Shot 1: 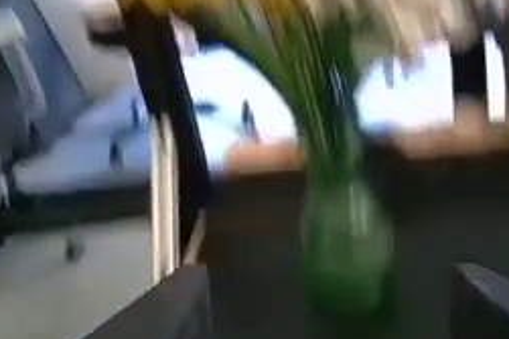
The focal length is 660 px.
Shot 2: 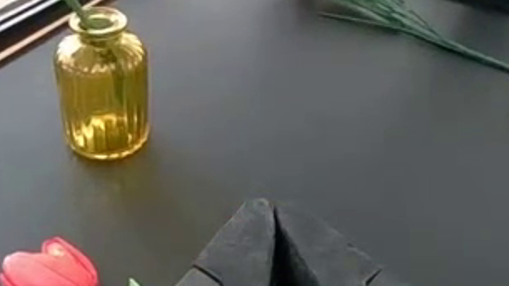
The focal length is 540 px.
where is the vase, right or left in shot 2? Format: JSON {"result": "left"}
